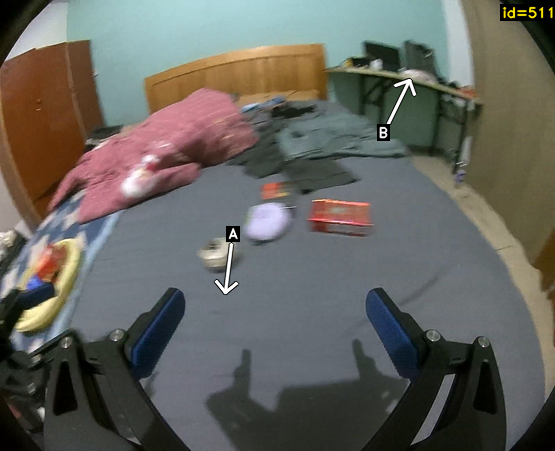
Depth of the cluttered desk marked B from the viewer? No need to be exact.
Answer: The cluttered desk marked B lies at roughly 81 centimeters from the camera.
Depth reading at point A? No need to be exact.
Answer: From the lens, point A is about 26 centimeters away.
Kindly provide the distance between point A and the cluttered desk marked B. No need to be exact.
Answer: Between point A and the cluttered desk marked B, the distance is 136 centimeters.
